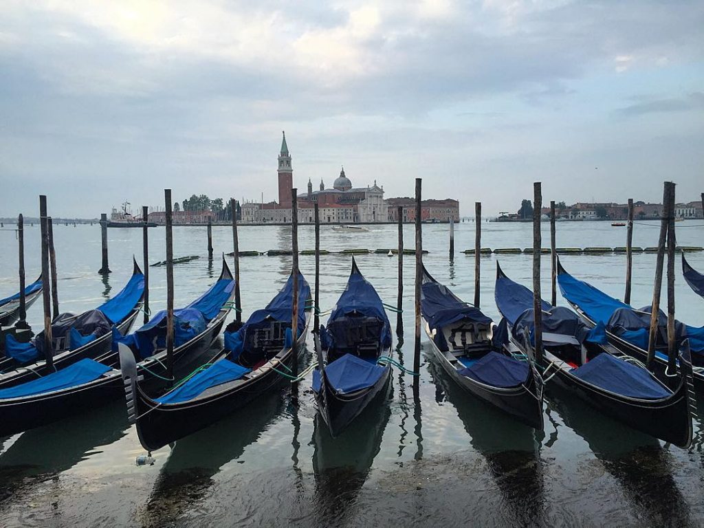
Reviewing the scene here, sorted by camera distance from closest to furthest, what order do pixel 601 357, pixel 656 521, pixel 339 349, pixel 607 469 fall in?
pixel 656 521 → pixel 607 469 → pixel 601 357 → pixel 339 349

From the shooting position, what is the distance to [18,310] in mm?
11414

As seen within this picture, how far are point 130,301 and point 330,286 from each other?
26.0 feet

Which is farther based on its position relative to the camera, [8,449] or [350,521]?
[8,449]

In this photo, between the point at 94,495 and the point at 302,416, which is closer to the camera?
the point at 94,495

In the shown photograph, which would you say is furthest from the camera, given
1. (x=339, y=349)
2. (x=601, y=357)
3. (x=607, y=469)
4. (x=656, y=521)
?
(x=339, y=349)

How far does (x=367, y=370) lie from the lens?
5.75 meters

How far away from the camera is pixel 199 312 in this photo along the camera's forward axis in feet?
28.5

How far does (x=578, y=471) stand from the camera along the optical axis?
452 centimetres

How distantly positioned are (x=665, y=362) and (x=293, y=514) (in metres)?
4.59

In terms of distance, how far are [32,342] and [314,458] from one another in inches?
168

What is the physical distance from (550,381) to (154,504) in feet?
15.0

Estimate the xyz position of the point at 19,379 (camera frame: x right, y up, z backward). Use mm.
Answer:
(-3637, -1267, -5938)

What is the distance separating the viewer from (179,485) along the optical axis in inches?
173

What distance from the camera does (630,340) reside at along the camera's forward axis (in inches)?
271

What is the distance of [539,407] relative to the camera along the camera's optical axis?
4992 mm

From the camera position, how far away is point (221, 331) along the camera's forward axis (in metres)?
10.6

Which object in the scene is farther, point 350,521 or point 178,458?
point 178,458

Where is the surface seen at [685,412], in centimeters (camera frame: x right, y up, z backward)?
(270, -121, -439)

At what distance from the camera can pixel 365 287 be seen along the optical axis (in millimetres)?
9484

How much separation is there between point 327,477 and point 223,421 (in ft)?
5.03

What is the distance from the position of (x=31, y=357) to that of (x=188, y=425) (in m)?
2.89

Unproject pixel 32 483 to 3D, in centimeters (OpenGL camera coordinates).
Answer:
(-259, -178, -441)
